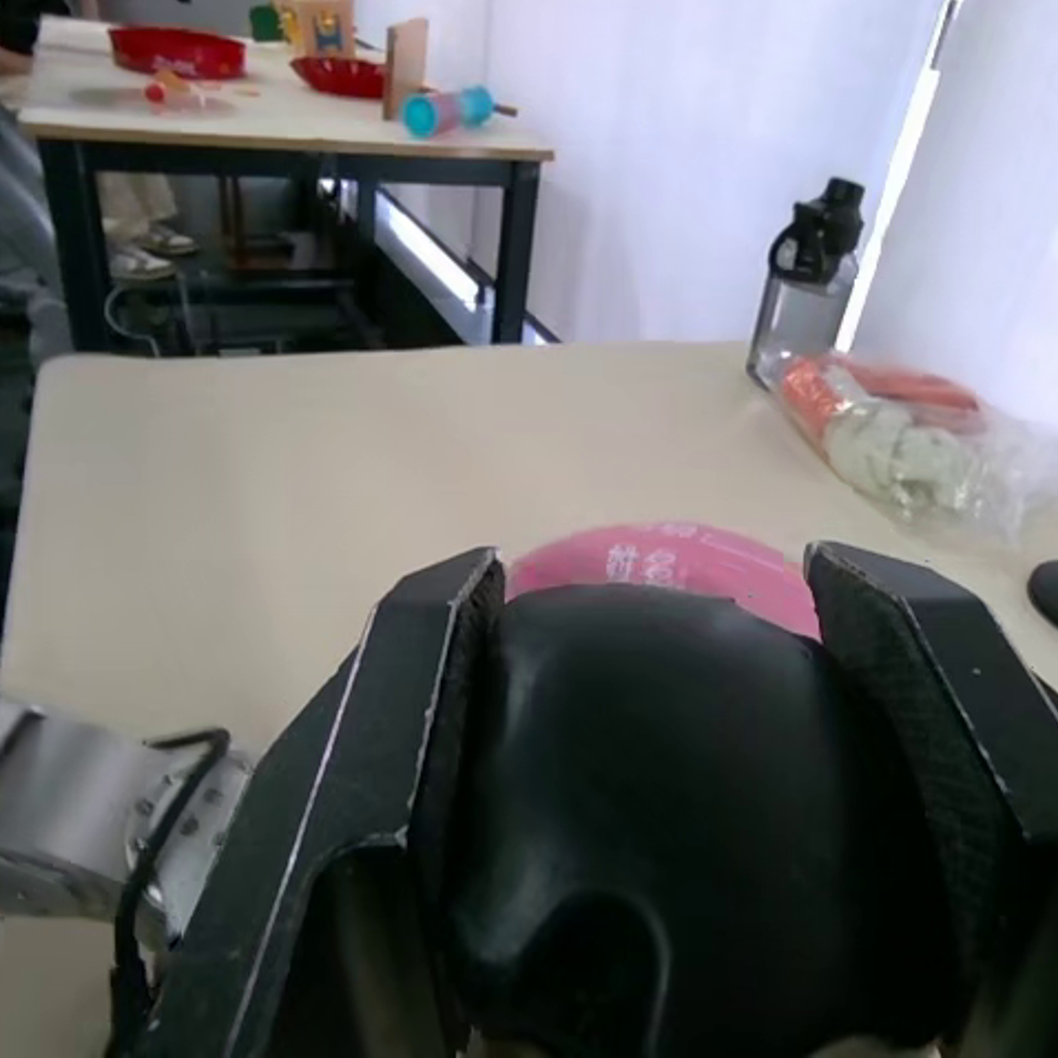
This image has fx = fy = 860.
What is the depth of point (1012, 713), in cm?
6.2
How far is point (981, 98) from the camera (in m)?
0.852
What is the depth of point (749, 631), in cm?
8.1
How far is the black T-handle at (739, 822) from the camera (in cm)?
6.7
